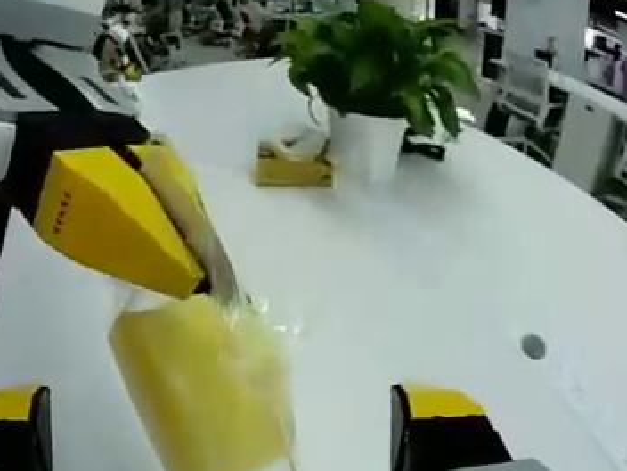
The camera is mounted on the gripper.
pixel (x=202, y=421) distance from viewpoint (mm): 100
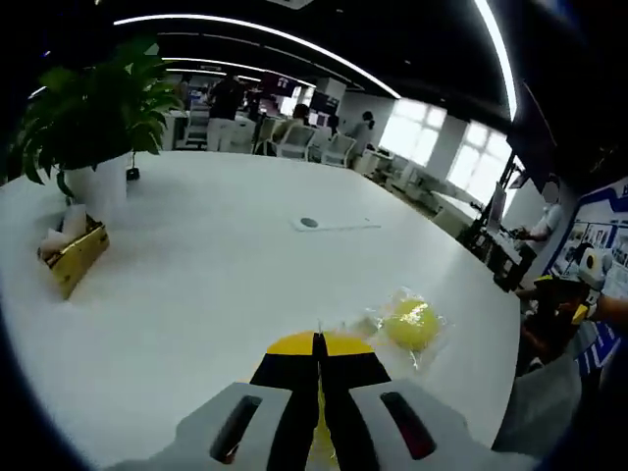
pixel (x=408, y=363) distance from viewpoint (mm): 232
